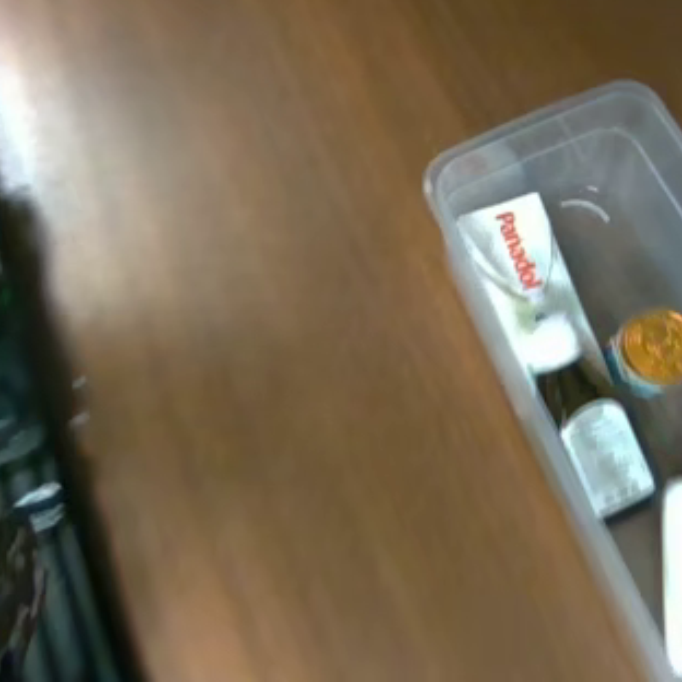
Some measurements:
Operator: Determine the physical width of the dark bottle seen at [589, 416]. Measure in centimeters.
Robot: approximately 3.3 centimeters
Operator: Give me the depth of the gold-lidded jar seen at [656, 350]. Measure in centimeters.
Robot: approximately 37.8 centimeters
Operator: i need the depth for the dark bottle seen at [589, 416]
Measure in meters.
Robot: approximately 0.366 meters
